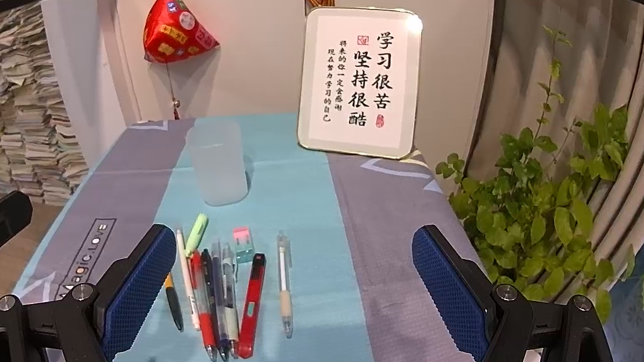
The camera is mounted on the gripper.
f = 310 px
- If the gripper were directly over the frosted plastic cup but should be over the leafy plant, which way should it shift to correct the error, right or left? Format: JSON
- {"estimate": "right"}
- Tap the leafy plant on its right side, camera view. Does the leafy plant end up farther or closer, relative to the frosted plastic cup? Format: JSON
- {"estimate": "closer"}
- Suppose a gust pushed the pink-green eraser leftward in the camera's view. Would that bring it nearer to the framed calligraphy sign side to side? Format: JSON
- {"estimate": "no"}
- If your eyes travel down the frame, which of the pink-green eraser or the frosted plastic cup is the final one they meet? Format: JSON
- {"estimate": "the pink-green eraser"}
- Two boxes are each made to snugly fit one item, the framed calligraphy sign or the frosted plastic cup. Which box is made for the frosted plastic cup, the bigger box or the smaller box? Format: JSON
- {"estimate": "the smaller box"}
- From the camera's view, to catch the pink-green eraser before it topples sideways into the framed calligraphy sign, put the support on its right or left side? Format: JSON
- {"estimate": "right"}
